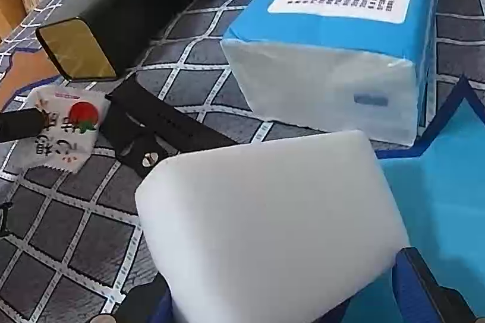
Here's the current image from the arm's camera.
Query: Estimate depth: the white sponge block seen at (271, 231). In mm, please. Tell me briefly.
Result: The white sponge block seen at (271, 231) lies at roughly 101 millimeters from the camera.
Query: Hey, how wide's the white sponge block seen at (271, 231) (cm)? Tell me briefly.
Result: The white sponge block seen at (271, 231) is roughly 5.5 centimeters across.
